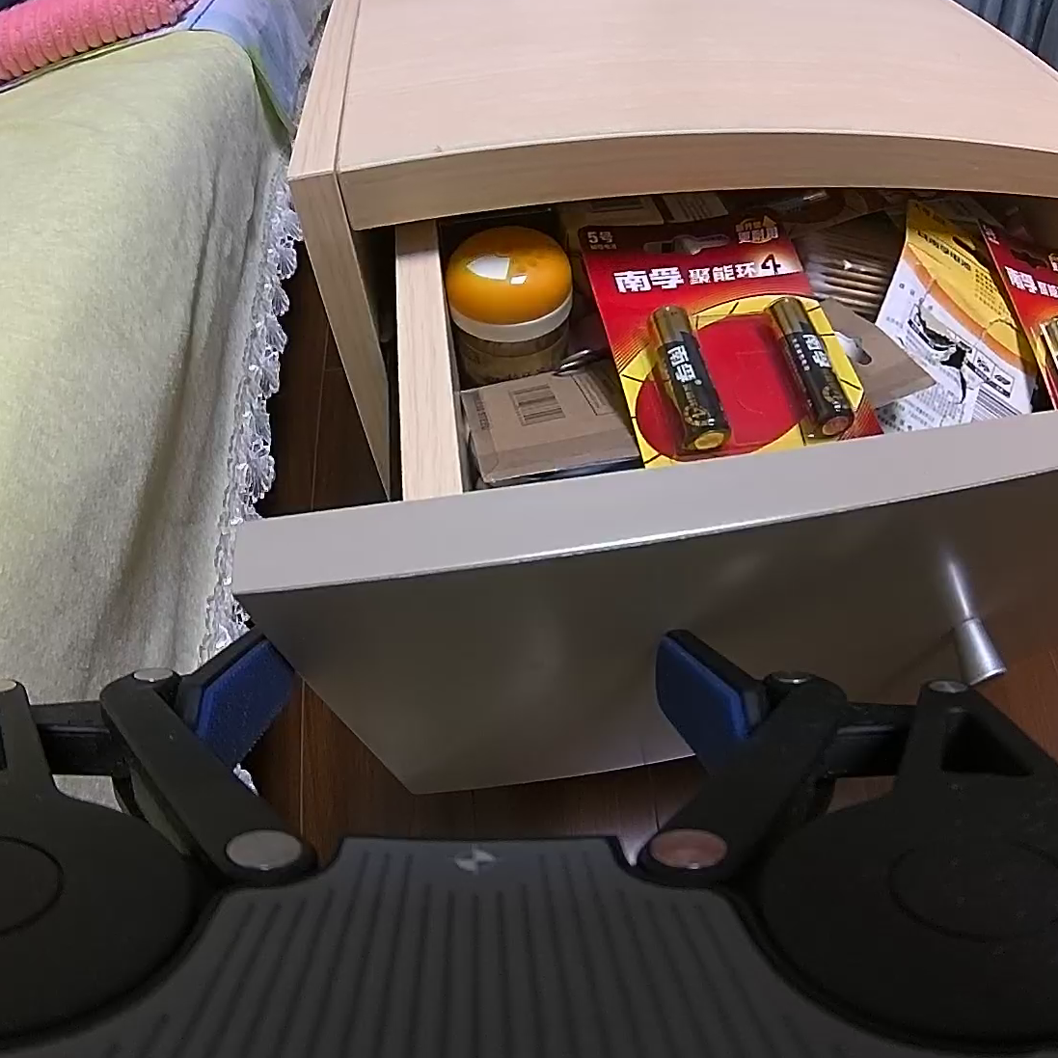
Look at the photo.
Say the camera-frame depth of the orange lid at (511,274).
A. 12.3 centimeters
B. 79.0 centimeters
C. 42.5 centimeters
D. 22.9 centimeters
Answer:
D
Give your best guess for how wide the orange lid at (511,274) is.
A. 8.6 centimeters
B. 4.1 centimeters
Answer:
B
